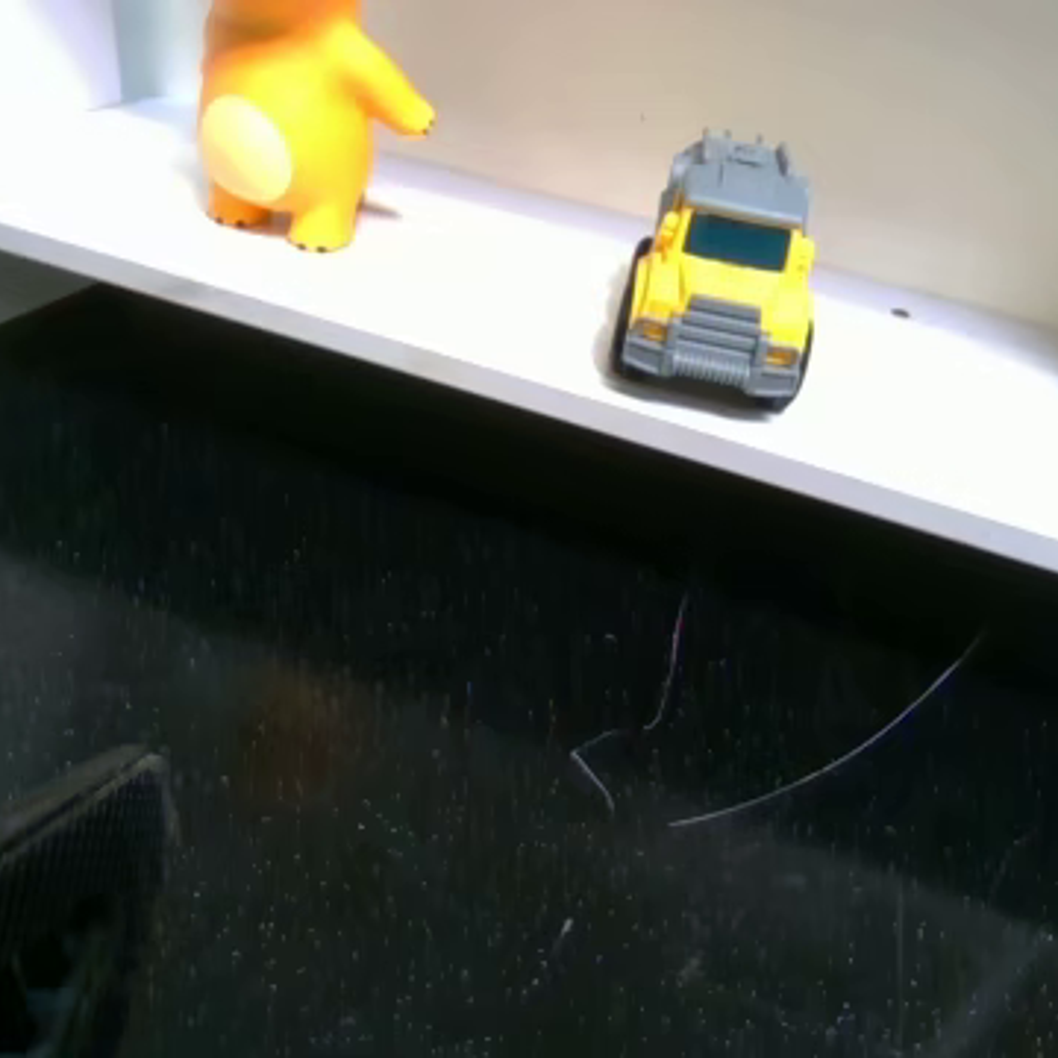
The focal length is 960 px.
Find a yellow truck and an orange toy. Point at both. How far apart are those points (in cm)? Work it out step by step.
Yellow truck: pixel (718, 298), depth ≈ 28.8 cm
Orange toy: pixel (301, 74), depth ≈ 34.1 cm
Difference in the image plane ≈ 17.0 cm
Depth difference = 34.1 - 28.8 = 5.3 cm
Total distance = √(difference in the image plane² + depth difference²) = √(17.0² + 5.3²) = 17.8 cm
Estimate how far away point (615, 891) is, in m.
0.267
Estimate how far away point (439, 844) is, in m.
0.270
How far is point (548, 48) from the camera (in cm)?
44.6
